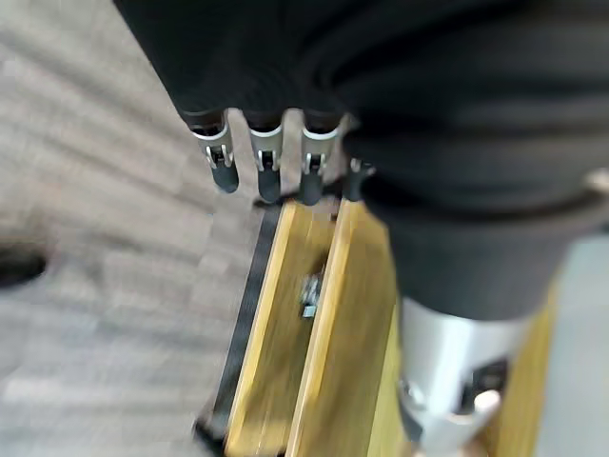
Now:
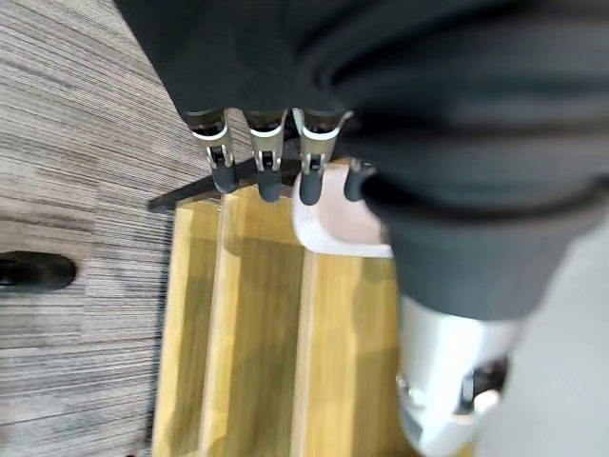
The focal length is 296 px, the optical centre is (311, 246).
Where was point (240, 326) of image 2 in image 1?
[341, 305]
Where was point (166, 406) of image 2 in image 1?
[249, 374]
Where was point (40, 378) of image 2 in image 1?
[155, 328]
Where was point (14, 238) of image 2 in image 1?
[164, 210]
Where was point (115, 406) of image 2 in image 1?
[200, 368]
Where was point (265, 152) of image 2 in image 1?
on the gripper
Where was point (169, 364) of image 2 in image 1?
[256, 337]
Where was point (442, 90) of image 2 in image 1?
on the gripper
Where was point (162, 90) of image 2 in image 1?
hidden
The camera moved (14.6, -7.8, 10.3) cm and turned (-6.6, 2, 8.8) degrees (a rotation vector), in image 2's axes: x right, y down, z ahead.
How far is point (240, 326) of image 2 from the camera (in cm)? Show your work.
Match in image 1: (341, 305)
Lens distortion: small
Without the rotation = (341, 305) rotated by (6.6, -2, -8.8) degrees = (336, 266)
Parallax in x = 336 − 240 = 96 px
Pixels from centre = 336 − 311 = 25 px
Depth = (focal length × move right − pixels from centre × move ahead) / parallax = (296 × 14.6 − 25 × 10.3) / 96 = (4321.6 − 257.5) / 96 = 4064.1 / 96 = 42.3 cm
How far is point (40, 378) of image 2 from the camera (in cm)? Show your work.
Match in image 1: (155, 328)
Lens distortion: small
Without the rotation = (155, 328) rotated by (6.6, -2, -8.8) degrees = (158, 317)
Parallax in x = 158 − 40 = 118 px
Pixels from centre = 158 − 311 = -153 px
Depth = (focal length × move right − pixels from centre × move ahead) / parallax = (296 × 14.6 − (-153) × 10.3) / 118 = (4321.6 − (-1575.9)) / 118 = 5897.5 / 118 = 50.0 cm
